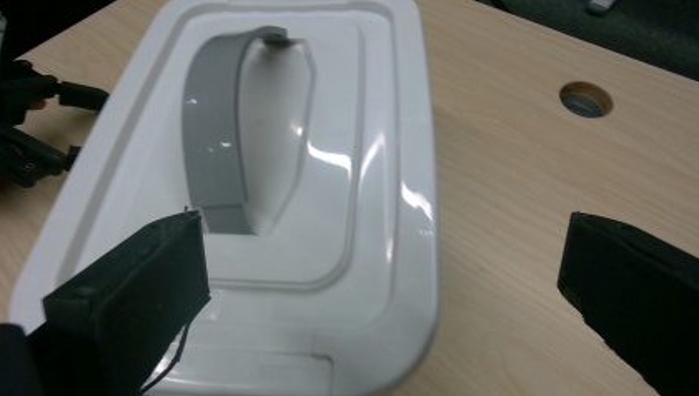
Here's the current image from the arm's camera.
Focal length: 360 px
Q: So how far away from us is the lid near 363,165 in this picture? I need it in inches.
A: The depth is 6.5 in.
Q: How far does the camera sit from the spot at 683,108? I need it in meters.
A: The spot at 683,108 sits about 0.342 m away.
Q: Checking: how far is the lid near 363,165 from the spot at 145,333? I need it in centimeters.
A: About 11.6 cm.
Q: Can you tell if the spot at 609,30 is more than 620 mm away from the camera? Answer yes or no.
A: Yes
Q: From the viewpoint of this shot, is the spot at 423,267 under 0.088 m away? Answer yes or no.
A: No
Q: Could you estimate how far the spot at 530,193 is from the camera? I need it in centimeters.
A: Maybe 29.3 cm.
